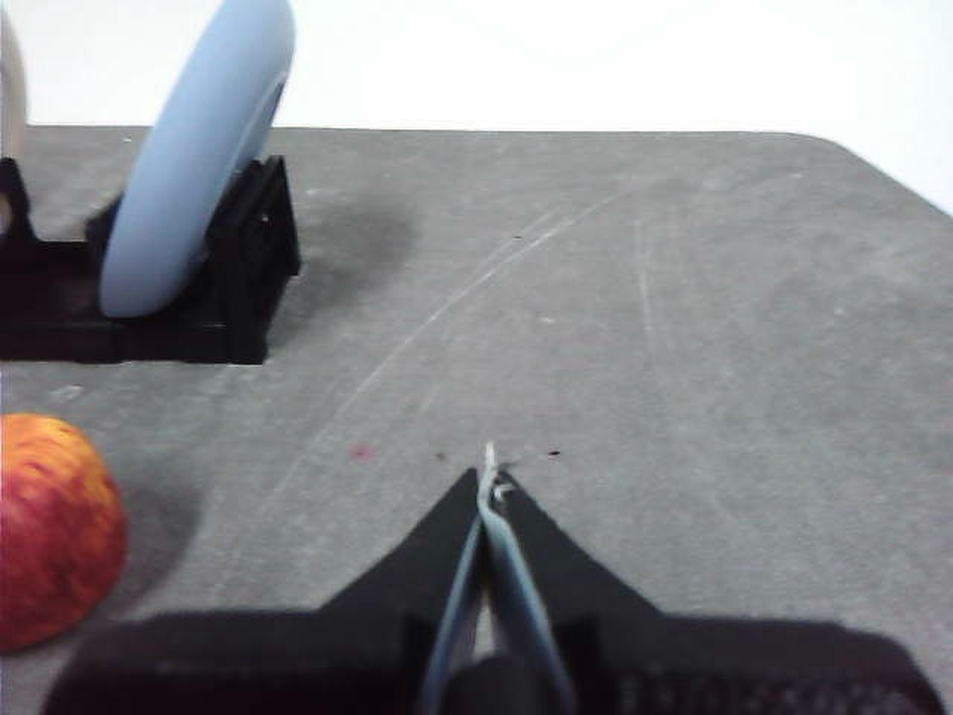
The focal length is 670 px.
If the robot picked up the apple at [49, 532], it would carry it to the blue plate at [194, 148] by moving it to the right in the frame.
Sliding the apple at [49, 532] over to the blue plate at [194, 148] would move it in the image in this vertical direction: up.
